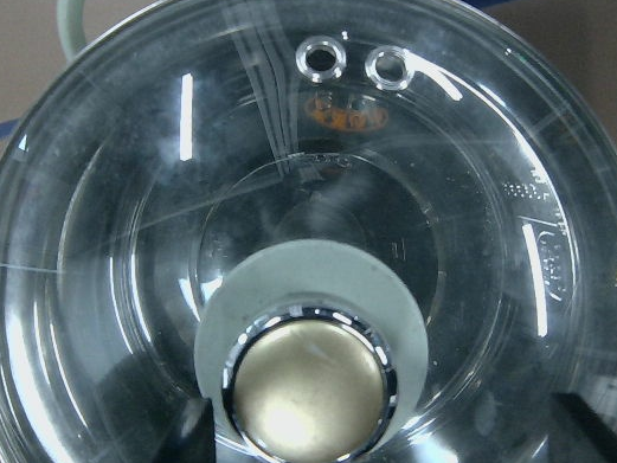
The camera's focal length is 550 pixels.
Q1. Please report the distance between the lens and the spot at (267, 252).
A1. roughly 6.2 inches

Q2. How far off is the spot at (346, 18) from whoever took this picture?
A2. roughly 7.1 inches

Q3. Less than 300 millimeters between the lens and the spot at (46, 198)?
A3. yes

